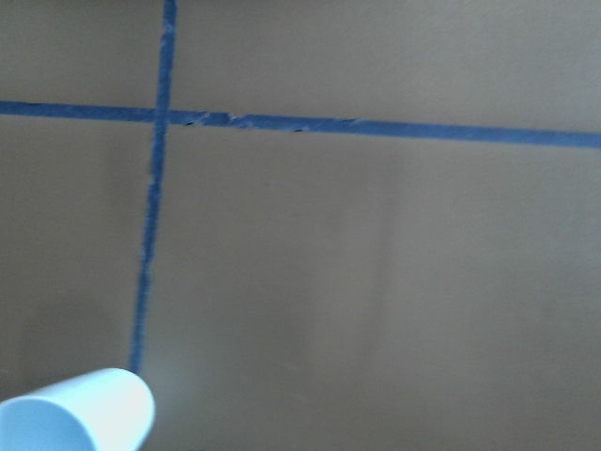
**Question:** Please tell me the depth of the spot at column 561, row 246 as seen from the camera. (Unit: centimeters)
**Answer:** 28.5 centimeters

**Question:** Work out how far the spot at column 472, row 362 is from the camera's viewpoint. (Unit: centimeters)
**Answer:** 28.8 centimeters

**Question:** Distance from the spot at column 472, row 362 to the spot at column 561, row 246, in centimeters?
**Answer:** 9.6 centimeters

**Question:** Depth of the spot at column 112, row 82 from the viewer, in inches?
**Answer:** 12.1 inches

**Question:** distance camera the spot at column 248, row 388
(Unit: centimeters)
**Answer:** 29.7 centimeters

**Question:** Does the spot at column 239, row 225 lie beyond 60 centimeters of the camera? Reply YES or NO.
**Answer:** NO

